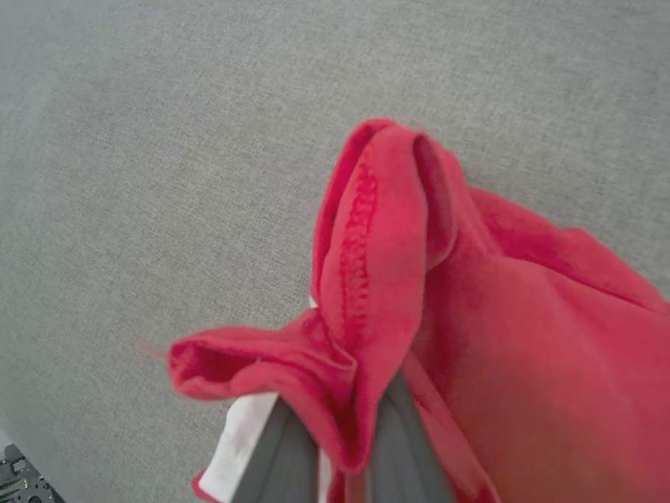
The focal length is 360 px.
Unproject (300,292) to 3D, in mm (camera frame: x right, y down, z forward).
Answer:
(-16, 19, 170)

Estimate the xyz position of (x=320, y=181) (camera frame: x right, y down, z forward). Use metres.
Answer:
(-0.007, -0.035, 0.181)

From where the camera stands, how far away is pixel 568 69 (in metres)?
0.167

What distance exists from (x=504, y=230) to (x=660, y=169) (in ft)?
0.228

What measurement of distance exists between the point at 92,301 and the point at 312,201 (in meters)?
0.144

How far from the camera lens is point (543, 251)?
5.63 inches

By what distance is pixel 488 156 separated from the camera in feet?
0.535

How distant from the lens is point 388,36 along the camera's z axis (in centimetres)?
19.7

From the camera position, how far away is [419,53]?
0.618ft

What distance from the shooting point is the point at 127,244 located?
0.677 ft

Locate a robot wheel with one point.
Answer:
(5, 492)

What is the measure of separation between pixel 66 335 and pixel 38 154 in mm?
132

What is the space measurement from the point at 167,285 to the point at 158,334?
2.6 cm

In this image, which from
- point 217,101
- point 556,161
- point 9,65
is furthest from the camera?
point 9,65

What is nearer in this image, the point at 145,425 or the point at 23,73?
the point at 145,425

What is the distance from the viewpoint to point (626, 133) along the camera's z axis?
15.2 centimetres

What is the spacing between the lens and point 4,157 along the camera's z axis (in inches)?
10.27

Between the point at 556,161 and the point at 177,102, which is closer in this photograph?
the point at 556,161
